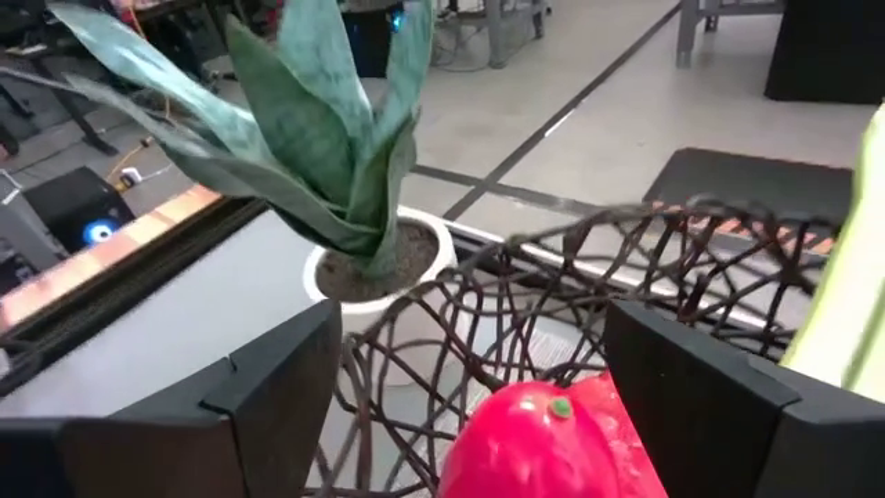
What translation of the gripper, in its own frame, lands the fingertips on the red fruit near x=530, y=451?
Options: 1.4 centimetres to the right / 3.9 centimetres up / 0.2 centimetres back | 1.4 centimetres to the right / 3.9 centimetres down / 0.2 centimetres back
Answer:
1.4 centimetres to the right / 3.9 centimetres down / 0.2 centimetres back
